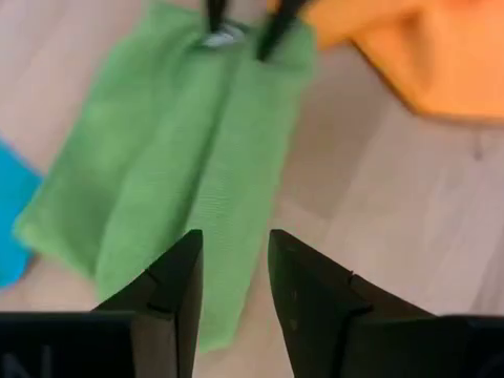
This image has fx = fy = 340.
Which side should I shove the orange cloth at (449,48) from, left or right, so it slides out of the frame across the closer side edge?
Left.
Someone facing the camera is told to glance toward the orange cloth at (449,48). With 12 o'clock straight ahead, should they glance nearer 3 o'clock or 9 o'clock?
9 o'clock.
